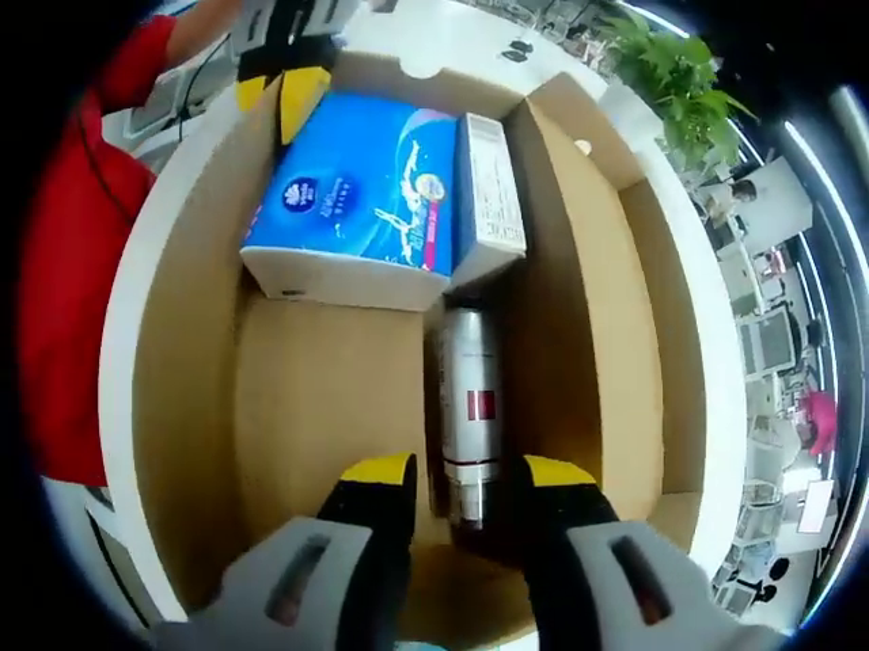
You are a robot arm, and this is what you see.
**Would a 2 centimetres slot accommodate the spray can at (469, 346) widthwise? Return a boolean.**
false

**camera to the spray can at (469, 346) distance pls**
14.8 centimetres.

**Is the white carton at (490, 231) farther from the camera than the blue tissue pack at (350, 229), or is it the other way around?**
The white carton lies farther out.

